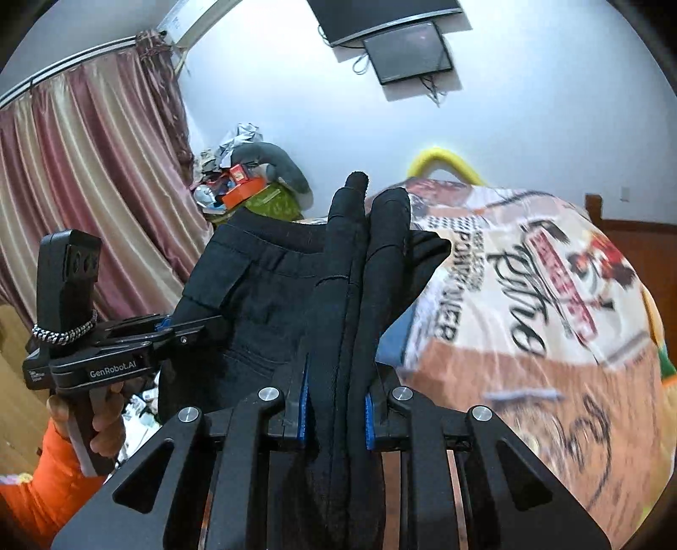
Measure the straight-line distance from the surface at (529, 344) to the patterned bedspread @ (529, 296). [centimetres] Format: JSON
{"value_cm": 9.0}
In terms of distance from the camera, by what margin does the surface at (510, 108) exceed the patterned bedspread @ (529, 296)? [centimetres] Format: JSON
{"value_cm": 53.9}
does the surface at (347, 144) sit closer to the lens than the surface at (372, 65) does
Format: JSON
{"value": false}
Give me the depth of the surface at (238, 485). [centimetres] Format: JSON
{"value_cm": 4.2}
which is deeper the surface at (514, 212) or the surface at (529, 344)
Format: JSON
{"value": "surface at (514, 212)"}
If you stretched a string from the surface at (238, 485) straight to the surface at (514, 212), how long would it be? [centimetres] Format: JSON
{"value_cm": 65.5}
Let me know the depth of the surface at (242, 171). [centimetres] Format: JSON
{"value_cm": 143.6}
